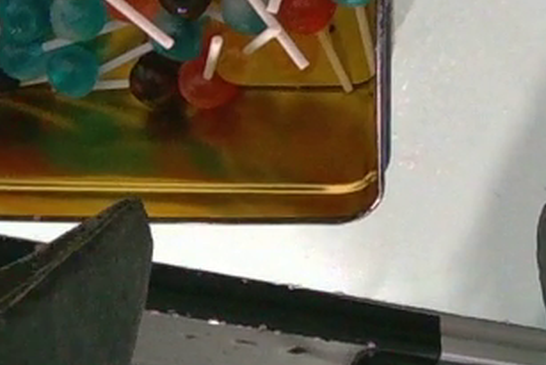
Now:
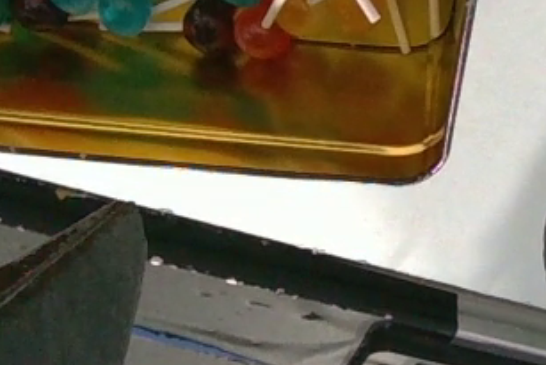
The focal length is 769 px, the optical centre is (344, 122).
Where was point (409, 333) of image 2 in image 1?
[395, 360]
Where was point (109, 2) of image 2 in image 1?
[56, 66]
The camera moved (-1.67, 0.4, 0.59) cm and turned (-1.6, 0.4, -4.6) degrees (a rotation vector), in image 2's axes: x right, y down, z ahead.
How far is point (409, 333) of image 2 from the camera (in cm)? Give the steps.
Match in image 1: (395, 360)
Lens distortion: small
Corrected for the turn = (395, 360) rotated by (1.6, -0.4, 4.6) degrees = (371, 340)
Shift in x = 371 - 409 = -38 px
Pixels from centre = 371 - 344 = 27 px
Depth = (focal length * move right - pixels from centre * move ahead) / shift = (769 * (-1.67) - 27 * 0.59) / (-38) = (-1284.23 - 15.93) / (-38) = -1300.16 / (-38) = 34.2 cm
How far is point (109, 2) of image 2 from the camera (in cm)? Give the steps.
Match in image 1: (56, 66)
Lens distortion: small
Corrected for the turn = (56, 66) rotated by (1.6, -0.4, 4.6) degrees = (55, 21)
Shift in x = 55 - 109 = -54 px
Pixels from centre = 55 - 344 = -289 px
Depth = (focal length * move right - pixels from centre * move ahead) / shift = (769 * (-1.67) - (-289) * 0.59) / (-54) = (-1284.23 - (-170.51)) / (-54) = -1113.72 / (-54) = 20.6 cm
